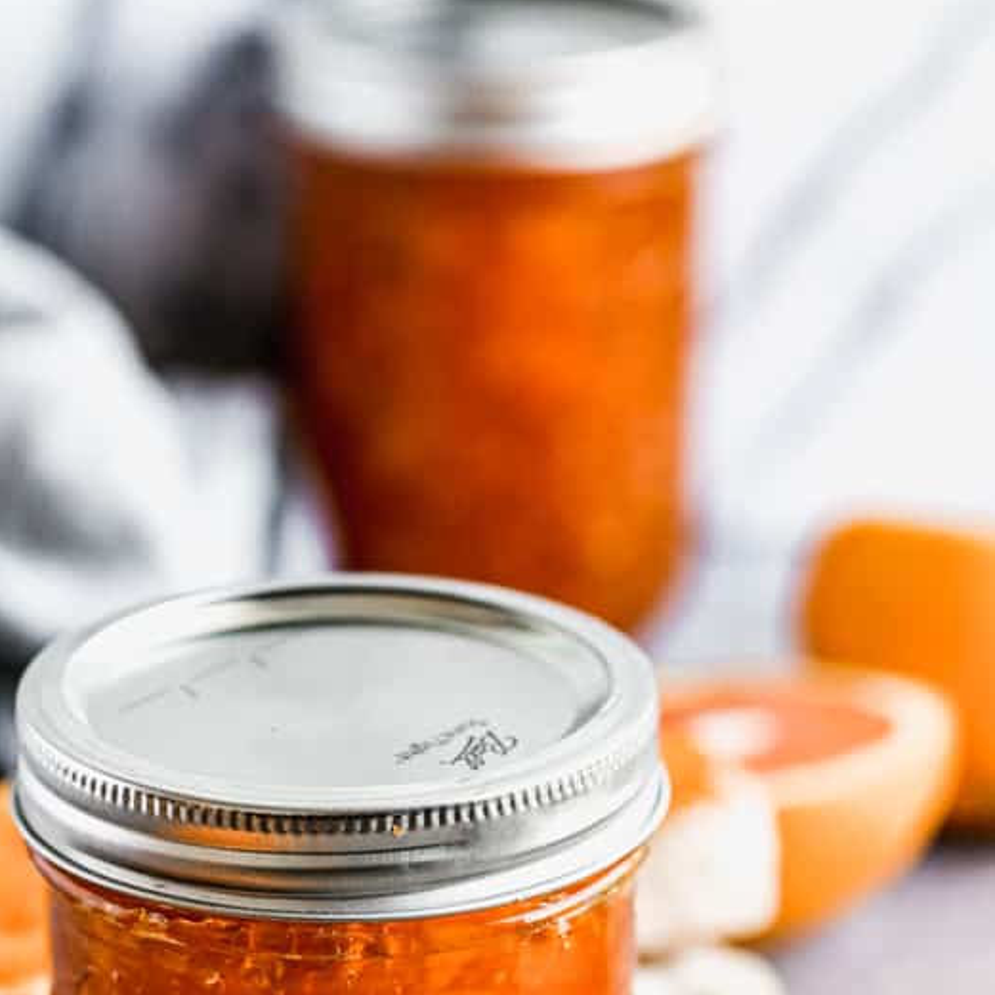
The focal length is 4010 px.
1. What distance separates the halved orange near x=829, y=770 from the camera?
734 mm
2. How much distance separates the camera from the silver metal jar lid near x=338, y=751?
535 mm
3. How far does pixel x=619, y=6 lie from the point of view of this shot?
834 mm
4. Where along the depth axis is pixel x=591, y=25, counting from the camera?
823 mm
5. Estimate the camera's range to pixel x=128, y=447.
768 mm
